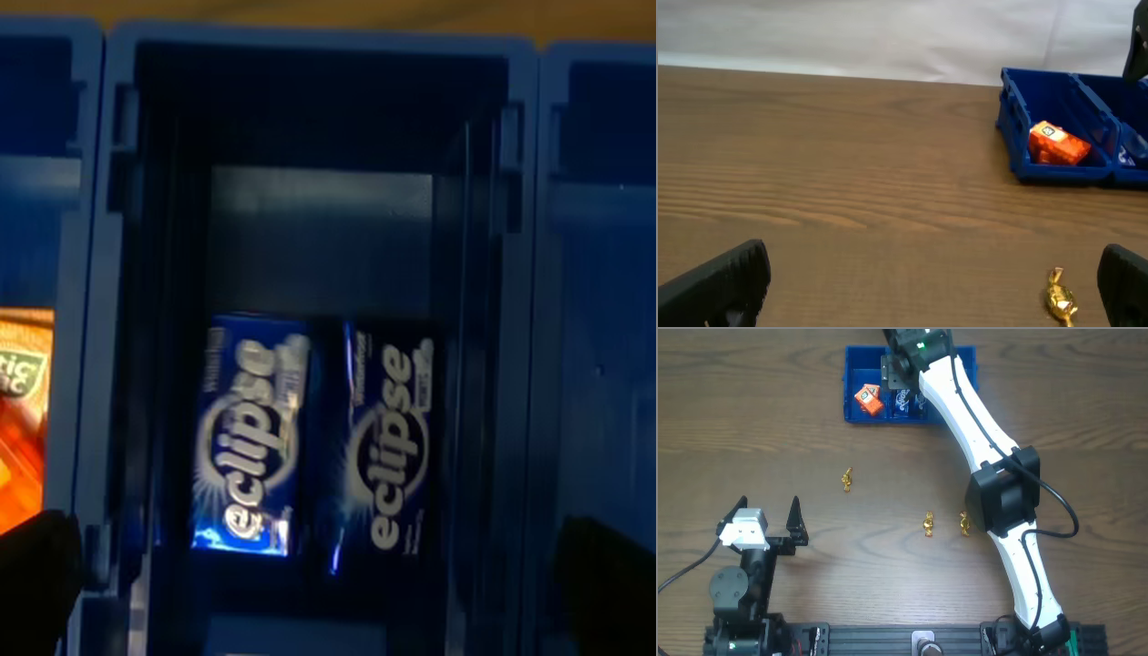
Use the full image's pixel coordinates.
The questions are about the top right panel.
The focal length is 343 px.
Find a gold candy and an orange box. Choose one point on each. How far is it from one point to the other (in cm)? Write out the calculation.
Gold candy: at (1058, 297), depth: about 26.3 cm
Orange box: at (1058, 143), depth: about 38.3 cm
Gap in the image plane: about 12.6 cm
Depth gap = 38.3 - 26.3 = 12.0 cm
Total distance = sqrt(gap in the image plane^2 + depth gap^2) = sqrt(12.6^2 + 12.0^2) = 17.4 cm
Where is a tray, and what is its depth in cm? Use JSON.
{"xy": [1124, 172], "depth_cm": 36.3}
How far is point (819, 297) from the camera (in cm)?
25.8
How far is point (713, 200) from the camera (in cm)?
33.3
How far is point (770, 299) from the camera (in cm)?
25.3
